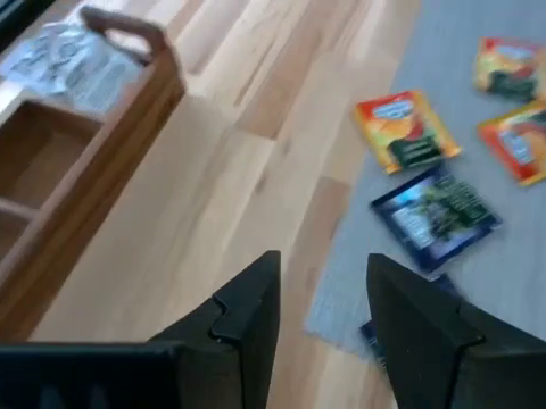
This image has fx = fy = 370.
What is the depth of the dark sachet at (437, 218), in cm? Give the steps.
Physical size ~ 6.5 cm
Opposite edges: (407, 181), (463, 249)
Apparent size = sqrt((463 - 407)**2 + (249 - 181)**2) = 88 px
Depth = focal length * physical size / apparent size = 370 * 6.5 / 88 = 27.3 cm
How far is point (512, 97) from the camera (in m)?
0.341
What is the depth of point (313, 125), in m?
0.313
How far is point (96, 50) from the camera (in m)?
0.255
